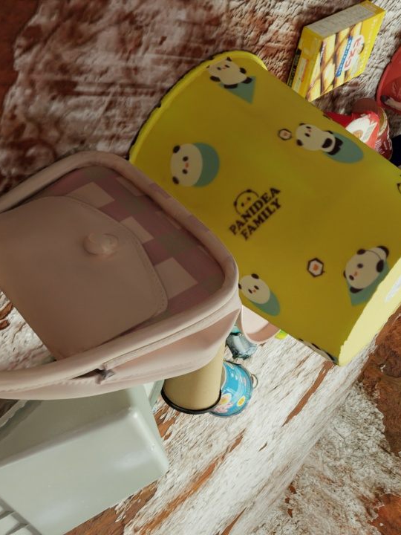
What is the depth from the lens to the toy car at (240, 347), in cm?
118.0
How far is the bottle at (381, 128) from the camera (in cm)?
105.2
